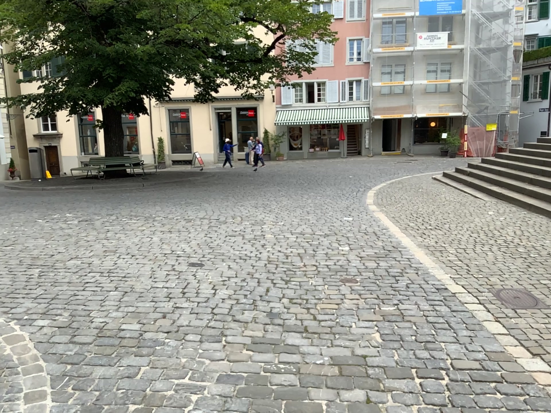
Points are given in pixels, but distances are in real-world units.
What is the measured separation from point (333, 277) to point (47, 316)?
8.89 feet

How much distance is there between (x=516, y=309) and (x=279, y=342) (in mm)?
2131

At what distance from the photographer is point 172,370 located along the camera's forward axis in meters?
2.89

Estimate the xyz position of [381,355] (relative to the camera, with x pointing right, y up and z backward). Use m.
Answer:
(0.75, -1.01, -3.13)

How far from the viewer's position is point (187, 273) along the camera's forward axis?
490 cm

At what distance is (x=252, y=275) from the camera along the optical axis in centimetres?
486

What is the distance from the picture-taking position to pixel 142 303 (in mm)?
4023

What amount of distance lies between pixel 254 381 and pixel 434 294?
2256mm

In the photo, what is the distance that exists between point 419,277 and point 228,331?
2313 millimetres

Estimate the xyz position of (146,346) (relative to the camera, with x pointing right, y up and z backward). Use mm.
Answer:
(-865, -970, -3203)

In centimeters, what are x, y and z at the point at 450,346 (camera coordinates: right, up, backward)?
(127, -99, -327)

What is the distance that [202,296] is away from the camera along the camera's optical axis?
4211 mm

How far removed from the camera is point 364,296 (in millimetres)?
4270

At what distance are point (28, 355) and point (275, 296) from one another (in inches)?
80.5

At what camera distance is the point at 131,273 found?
193 inches

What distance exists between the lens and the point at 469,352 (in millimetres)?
3168

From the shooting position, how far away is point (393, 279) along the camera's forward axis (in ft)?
15.7
